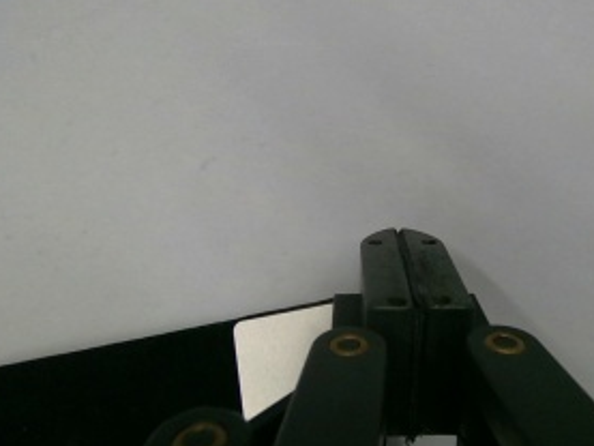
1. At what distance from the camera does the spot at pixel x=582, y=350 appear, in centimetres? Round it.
10
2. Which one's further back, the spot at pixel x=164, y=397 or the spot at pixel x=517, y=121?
spot at pixel x=517, y=121
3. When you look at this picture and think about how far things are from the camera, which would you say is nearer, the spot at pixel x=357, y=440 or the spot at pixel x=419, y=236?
spot at pixel x=357, y=440
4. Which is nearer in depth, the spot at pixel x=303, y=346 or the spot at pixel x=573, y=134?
spot at pixel x=303, y=346
